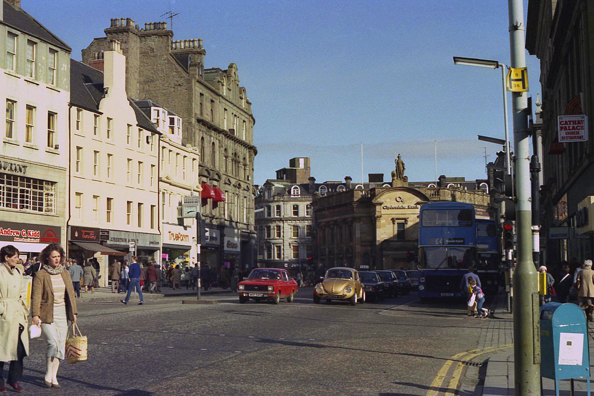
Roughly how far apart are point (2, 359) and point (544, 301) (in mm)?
10949

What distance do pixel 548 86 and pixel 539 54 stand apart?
15710 mm

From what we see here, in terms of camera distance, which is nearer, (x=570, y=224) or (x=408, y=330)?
(x=408, y=330)

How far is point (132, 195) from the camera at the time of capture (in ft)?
167

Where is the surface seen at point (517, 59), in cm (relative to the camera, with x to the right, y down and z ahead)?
(253, -160, 845)

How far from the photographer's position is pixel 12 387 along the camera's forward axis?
9.03 m

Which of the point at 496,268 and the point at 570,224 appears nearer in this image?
the point at 570,224

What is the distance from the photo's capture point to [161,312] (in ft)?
75.9

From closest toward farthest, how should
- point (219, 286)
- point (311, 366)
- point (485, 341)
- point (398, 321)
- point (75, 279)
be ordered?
point (311, 366) < point (485, 341) < point (398, 321) < point (75, 279) < point (219, 286)

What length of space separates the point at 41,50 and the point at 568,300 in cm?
2931

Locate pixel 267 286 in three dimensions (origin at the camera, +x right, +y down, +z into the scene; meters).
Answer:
(-1.18, 3.56, 29.53)

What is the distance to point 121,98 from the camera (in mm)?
49656

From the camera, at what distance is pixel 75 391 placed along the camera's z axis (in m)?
9.05

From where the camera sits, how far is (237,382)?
9.83 metres

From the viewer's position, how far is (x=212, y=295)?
139 ft

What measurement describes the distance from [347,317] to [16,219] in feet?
70.3

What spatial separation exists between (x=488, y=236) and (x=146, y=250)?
2483cm

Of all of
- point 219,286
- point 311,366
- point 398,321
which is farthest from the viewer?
point 219,286

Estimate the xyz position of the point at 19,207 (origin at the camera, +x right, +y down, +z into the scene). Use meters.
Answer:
(-14.30, 0.47, 37.94)

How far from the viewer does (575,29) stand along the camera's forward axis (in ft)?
97.9

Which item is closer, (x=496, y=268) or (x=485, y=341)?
(x=485, y=341)

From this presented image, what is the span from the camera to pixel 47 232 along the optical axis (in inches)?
1577

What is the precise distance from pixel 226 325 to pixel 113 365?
7.42 metres
